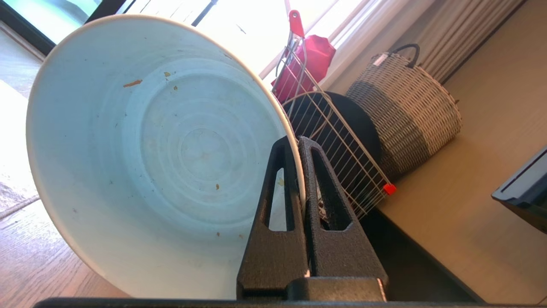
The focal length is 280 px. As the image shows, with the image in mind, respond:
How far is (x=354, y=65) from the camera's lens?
1.147 metres

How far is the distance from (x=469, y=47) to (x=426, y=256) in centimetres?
87.4

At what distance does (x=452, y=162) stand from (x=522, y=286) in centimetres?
40.8

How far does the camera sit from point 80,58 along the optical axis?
0.353 feet

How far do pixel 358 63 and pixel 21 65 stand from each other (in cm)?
135.9

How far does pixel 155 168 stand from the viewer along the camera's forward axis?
152mm

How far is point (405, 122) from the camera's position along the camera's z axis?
34.81 inches

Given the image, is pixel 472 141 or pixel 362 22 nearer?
pixel 472 141

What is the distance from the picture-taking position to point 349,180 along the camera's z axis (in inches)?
35.83

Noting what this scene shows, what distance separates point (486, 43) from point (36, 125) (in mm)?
1449

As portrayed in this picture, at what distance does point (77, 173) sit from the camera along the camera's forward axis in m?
0.132

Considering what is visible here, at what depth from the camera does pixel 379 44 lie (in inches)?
43.55

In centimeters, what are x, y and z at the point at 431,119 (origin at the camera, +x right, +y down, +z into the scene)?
(49.4, -11.0, 87.5)

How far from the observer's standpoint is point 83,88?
0.121 m

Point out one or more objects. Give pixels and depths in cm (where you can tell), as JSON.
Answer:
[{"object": "dish", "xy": [150, 163]}, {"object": "woven basket", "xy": [406, 107], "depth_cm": 88.4}, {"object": "wire rack", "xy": [337, 141]}]

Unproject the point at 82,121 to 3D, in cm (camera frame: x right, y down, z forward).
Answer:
(-9.2, -1.6, 13.0)

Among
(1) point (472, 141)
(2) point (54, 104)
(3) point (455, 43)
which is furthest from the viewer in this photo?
(3) point (455, 43)

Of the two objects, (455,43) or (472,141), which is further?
(455,43)
